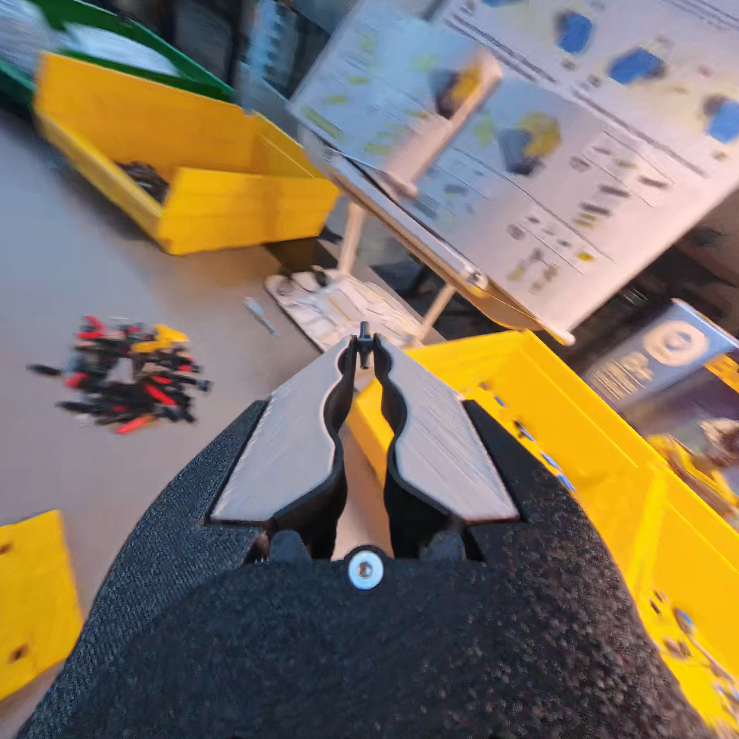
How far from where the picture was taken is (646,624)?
308mm

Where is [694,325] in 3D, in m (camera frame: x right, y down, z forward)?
(0.338, -0.045, 0.322)

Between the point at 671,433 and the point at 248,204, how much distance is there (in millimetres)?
552

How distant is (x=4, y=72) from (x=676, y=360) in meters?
0.820

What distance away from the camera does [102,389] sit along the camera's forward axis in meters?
0.221

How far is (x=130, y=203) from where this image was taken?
32.0 cm

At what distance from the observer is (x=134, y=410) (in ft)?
0.732

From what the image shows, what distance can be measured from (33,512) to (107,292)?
196 mm

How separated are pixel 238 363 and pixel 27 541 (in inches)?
6.93

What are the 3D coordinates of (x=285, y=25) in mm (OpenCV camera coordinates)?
(-1172, -4774, 4299)

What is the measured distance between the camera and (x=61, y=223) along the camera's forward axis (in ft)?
1.024

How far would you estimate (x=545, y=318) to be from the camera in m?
0.250

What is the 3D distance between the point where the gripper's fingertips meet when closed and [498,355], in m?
0.313

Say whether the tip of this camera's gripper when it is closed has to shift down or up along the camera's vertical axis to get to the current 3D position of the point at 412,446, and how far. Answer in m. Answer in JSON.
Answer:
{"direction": "down", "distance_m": 0.034}

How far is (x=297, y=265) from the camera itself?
0.464 meters

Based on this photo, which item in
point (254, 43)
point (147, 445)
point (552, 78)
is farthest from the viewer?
point (254, 43)

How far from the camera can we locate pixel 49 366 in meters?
0.223

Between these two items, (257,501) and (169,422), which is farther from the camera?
(169,422)

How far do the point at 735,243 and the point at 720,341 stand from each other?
1333 millimetres

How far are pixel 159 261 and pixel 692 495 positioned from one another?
616 millimetres

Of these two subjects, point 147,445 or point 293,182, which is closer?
point 147,445

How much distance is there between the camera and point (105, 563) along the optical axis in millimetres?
171

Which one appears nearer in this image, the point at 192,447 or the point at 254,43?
the point at 192,447

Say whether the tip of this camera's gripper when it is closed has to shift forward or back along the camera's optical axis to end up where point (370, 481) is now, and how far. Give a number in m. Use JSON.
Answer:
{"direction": "forward", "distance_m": 0.127}

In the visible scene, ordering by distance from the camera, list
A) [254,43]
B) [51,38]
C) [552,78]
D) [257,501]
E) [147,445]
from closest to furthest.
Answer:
[257,501] < [147,445] < [552,78] < [51,38] < [254,43]

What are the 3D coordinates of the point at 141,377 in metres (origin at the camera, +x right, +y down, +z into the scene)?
(-0.176, 0.006, 0.239)

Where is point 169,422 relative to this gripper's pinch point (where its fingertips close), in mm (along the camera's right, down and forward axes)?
(-152, 55, 82)
